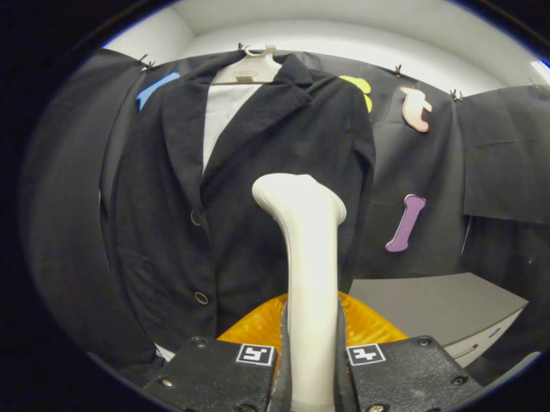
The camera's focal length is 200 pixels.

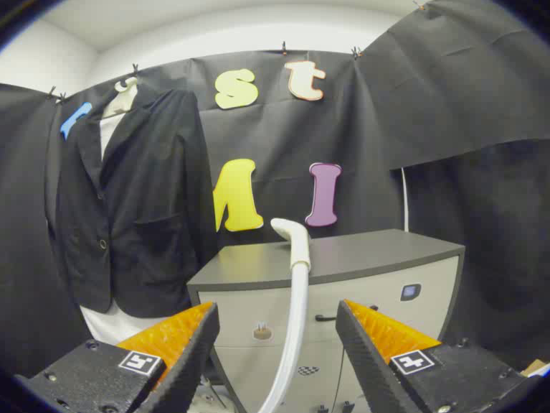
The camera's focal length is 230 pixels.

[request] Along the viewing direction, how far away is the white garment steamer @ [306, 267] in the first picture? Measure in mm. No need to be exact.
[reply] 107 mm.
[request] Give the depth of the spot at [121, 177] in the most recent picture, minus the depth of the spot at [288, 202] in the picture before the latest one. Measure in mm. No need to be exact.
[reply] 290 mm.
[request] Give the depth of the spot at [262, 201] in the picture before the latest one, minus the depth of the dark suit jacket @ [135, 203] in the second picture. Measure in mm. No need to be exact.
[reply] -276 mm.
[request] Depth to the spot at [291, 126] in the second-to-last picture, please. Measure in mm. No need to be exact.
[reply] 240 mm.
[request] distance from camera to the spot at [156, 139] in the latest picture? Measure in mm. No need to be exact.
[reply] 445 mm.
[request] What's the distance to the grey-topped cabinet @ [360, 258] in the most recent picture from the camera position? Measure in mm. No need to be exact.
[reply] 404 mm.
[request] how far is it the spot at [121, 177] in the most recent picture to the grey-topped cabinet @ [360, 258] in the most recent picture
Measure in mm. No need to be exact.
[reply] 533 mm.
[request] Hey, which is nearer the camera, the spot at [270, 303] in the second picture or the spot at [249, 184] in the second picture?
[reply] The spot at [270, 303] in the second picture.
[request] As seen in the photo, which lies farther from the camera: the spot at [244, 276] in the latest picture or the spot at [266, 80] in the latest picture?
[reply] The spot at [266, 80] in the latest picture.
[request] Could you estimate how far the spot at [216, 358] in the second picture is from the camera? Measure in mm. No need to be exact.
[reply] 354 mm.
